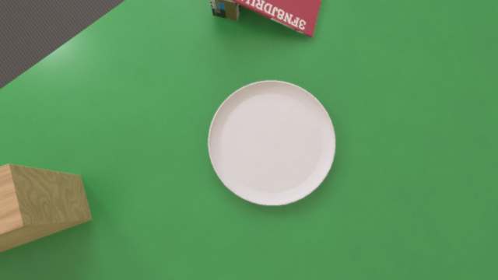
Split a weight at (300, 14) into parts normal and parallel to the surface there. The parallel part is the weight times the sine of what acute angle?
23 degrees.
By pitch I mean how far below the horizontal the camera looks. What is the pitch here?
80 degrees.
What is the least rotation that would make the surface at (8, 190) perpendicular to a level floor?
90 degrees.
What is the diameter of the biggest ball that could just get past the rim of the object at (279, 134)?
5 inches.
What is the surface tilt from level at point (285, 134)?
0 degrees.
